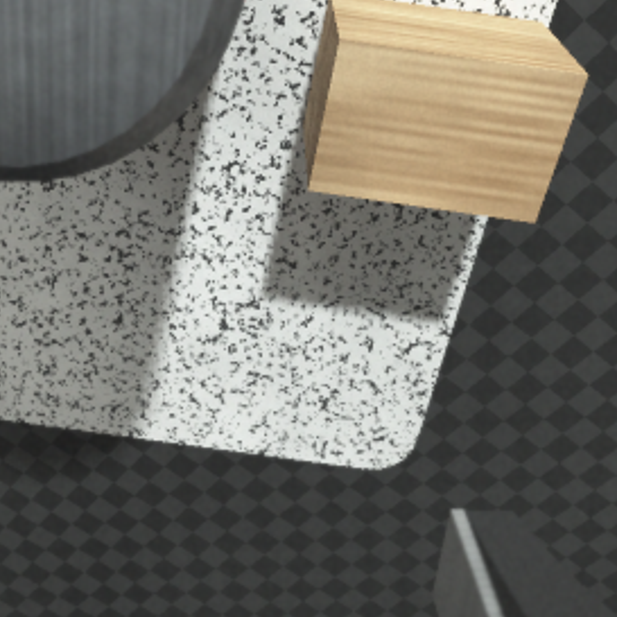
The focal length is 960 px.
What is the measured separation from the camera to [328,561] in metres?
0.337

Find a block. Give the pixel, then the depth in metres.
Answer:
(437,107), 0.211 metres

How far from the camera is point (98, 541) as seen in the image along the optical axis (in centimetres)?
33.0

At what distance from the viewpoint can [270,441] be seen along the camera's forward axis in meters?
0.308

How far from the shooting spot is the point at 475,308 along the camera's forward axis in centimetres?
28.6

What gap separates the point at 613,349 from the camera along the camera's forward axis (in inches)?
11.59

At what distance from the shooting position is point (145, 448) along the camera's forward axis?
309mm

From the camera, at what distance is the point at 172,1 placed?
118 mm
